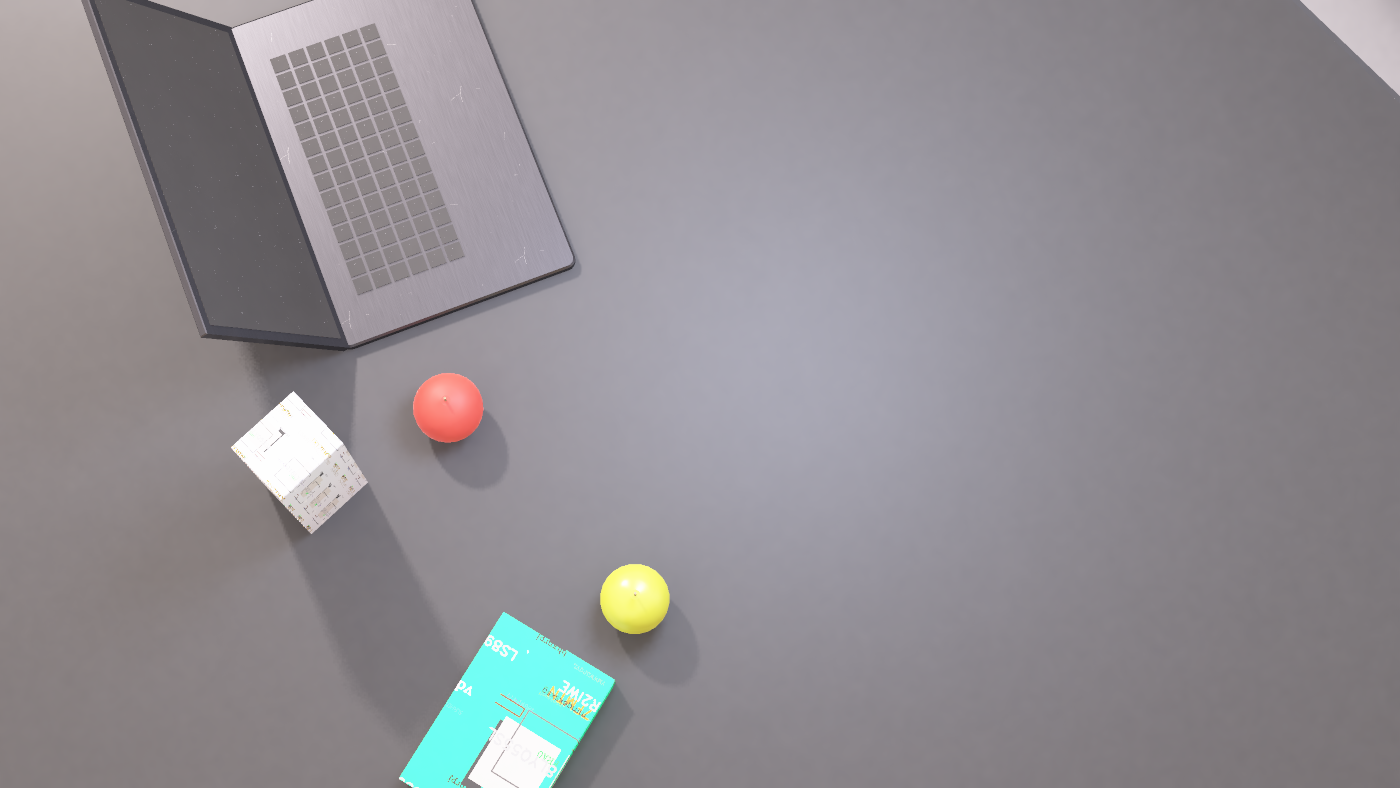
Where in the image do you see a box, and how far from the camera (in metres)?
(301, 462), 1.772 metres

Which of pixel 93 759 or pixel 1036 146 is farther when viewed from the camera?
pixel 1036 146

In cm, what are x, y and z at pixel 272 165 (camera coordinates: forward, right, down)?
(199.5, -42.0, -22.5)

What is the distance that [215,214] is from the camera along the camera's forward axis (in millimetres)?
1867

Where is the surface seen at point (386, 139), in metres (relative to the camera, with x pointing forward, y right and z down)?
(2.022, -0.312, -0.253)

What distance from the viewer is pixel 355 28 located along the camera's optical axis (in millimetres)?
2049

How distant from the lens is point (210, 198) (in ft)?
6.139

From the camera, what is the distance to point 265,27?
2.045 metres

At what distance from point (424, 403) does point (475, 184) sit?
0.791 ft

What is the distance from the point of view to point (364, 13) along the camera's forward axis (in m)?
2.053

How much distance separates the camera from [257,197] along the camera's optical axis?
1944mm

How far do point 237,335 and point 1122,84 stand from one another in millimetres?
925

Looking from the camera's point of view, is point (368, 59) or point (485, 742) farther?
point (368, 59)

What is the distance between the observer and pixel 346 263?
1990mm

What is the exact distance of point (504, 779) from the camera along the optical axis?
1.868 m

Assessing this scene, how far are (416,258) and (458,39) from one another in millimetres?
234

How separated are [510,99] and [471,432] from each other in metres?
0.348
